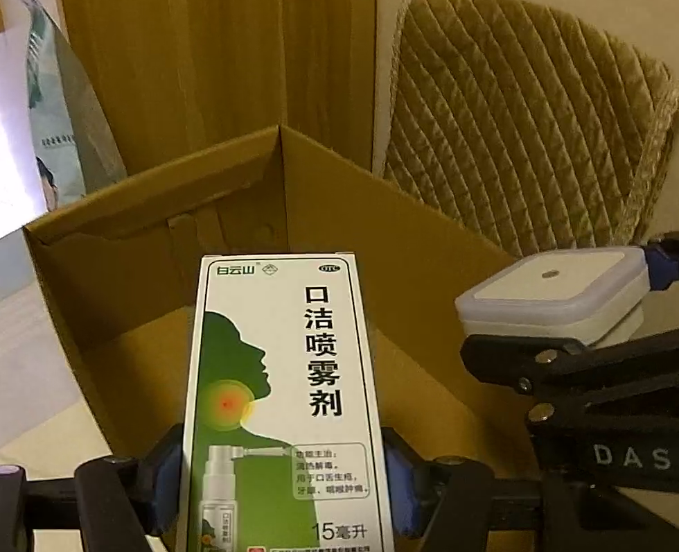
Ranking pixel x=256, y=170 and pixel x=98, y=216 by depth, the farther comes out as pixel x=256, y=170.
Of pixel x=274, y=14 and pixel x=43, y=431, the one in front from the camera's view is pixel x=43, y=431.
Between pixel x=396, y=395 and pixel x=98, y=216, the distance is 24.0 centimetres.
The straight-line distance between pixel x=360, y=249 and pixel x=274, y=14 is 44.1 centimetres.
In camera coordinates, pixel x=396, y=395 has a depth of 35.4 centimetres.
